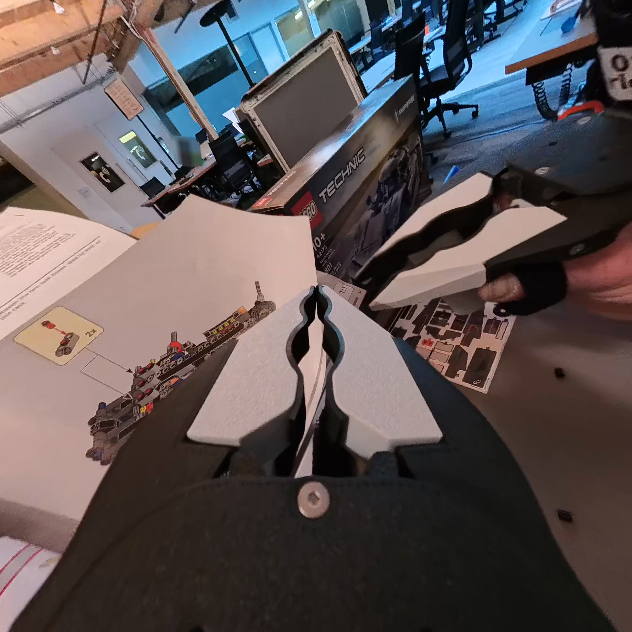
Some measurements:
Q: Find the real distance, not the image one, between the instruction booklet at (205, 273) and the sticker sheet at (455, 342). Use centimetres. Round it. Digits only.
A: 34
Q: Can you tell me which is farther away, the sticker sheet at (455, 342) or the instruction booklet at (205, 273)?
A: sticker sheet
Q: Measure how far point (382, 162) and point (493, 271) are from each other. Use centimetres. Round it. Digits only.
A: 36
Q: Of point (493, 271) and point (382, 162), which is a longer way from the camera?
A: point (382, 162)
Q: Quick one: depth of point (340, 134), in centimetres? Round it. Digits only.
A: 39
